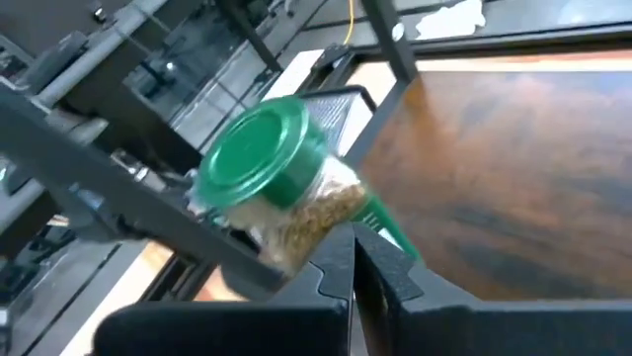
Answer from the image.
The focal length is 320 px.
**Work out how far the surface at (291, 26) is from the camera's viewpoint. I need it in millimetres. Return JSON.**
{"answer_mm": 3047}

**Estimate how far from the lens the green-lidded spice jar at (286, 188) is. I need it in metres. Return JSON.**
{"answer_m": 0.117}

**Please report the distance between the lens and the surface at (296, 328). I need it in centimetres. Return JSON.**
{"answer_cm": 3.5}

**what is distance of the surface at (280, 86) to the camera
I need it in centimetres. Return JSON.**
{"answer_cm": 60.4}

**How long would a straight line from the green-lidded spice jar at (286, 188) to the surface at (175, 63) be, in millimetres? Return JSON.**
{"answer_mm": 3643}

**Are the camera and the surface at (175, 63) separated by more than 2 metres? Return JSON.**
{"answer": true}

